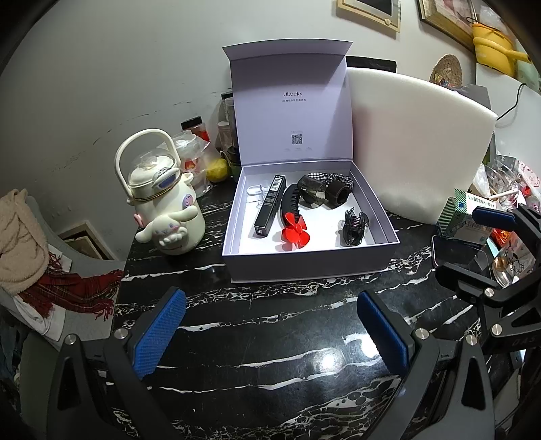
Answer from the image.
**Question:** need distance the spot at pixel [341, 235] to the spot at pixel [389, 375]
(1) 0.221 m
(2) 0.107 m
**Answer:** 1

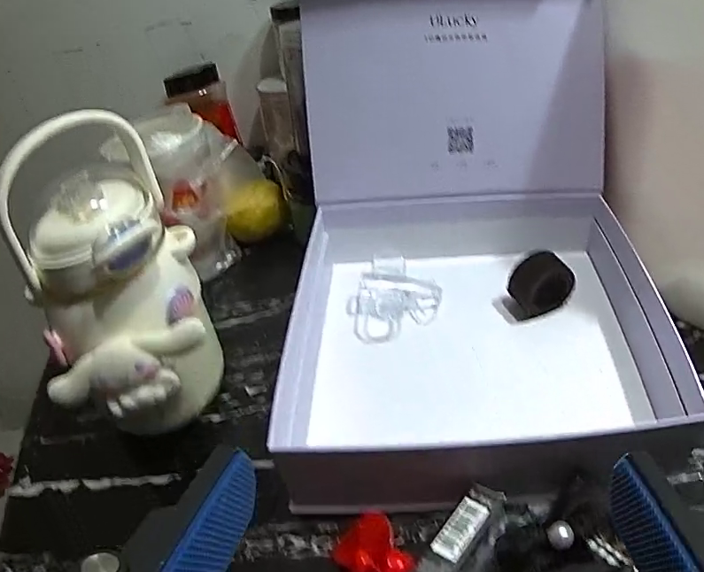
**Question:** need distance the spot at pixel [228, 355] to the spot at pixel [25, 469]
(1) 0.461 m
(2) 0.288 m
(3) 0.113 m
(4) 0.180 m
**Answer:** 4

